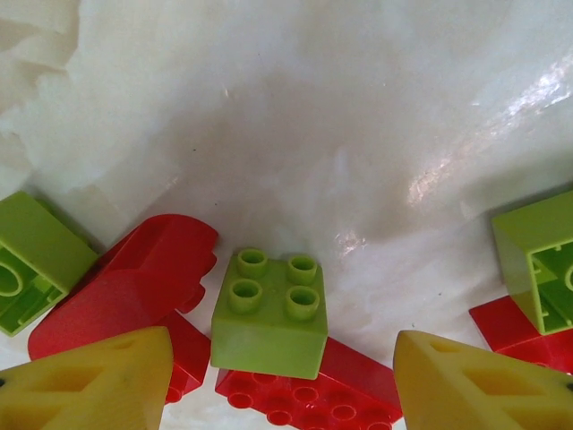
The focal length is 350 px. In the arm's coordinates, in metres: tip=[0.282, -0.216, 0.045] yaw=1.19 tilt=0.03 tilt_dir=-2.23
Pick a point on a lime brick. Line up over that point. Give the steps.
Lime brick: pixel (269, 327)
Spot straight below the gripper: (283, 340)
Gap right in the picture ~ -0.004 m
Gap up in the picture ~ 0.005 m
Picture right, in the arm's axes = (cos(yaw), sin(yaw)) = (cos(1.19), sin(1.19)) = (0.372, 0.928)
Picture up, in the arm's axes = (-sin(yaw), cos(yaw)) = (-0.928, 0.372)
Move = gap right * picture right + gap up * picture up = -0.004 * (0.372, 0.928) + 0.005 * (-0.928, 0.372) = (-0.006, -0.002) m
Goal = tip + move = (0.282, -0.216) + (-0.006, -0.002) = (0.276, -0.218) m
Distance to move = sqrt((-0.006)**2 + (-0.002)**2) = 0.006 m
Lined up to begin with (within 0.02 m)? 0.006 < 0.02, so yes
